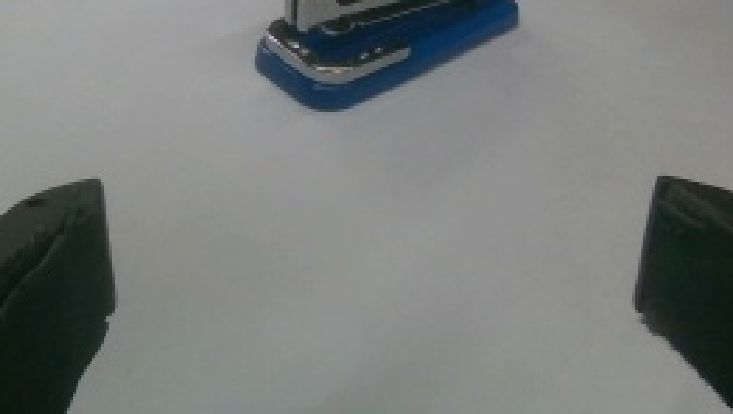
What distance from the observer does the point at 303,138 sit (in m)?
0.230

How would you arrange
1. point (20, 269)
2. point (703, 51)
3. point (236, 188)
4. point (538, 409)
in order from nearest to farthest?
1. point (20, 269)
2. point (538, 409)
3. point (236, 188)
4. point (703, 51)

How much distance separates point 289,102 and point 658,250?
0.180 m

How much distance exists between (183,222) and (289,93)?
81 millimetres

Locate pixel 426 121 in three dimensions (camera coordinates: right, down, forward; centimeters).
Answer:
(2.3, -3.5, 24.5)

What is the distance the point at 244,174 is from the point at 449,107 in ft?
0.301

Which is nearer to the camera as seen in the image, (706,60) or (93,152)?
(93,152)

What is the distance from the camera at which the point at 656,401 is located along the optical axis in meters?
0.165

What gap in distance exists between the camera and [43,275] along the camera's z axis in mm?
70

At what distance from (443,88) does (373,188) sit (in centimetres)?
7.4

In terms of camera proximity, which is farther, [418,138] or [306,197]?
[418,138]

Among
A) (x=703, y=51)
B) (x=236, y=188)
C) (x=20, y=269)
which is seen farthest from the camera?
(x=703, y=51)

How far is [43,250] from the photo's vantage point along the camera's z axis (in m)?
0.070

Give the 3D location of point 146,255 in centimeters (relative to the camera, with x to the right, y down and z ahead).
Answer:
(-6.8, 1.5, 18.2)

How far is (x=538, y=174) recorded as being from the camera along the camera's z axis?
22.7 cm

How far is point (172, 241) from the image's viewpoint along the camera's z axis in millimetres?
186

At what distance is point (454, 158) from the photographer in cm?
23.0

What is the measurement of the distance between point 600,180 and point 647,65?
9.7cm

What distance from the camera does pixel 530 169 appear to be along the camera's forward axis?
0.749ft

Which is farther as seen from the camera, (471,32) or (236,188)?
(471,32)

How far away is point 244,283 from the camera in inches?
7.02

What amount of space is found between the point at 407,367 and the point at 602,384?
0.051m

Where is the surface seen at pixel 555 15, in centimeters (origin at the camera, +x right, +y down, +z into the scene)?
(9.9, -10.2, 32.4)
